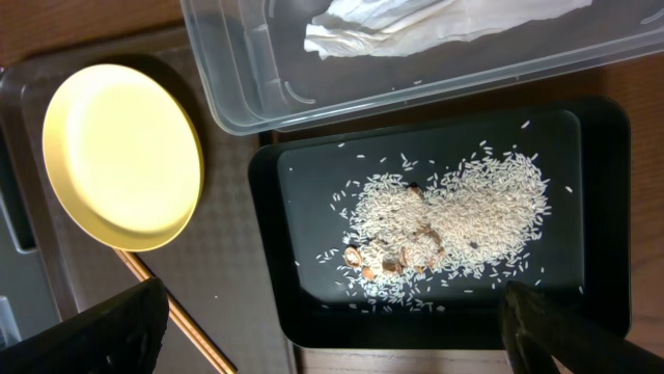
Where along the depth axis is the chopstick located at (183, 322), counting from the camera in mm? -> Approximately 378 mm.
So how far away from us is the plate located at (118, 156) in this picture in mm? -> Its depth is about 349 mm.
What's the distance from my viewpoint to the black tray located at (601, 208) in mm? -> Close to 252 mm.
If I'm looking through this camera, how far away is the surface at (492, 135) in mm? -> Maybe 267 mm.
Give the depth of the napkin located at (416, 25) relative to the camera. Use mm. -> It's about 244 mm away.
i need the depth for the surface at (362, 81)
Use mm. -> That's 279 mm.
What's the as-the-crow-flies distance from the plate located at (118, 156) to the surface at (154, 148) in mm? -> Around 45 mm.
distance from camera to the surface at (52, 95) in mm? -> About 356 mm from the camera.
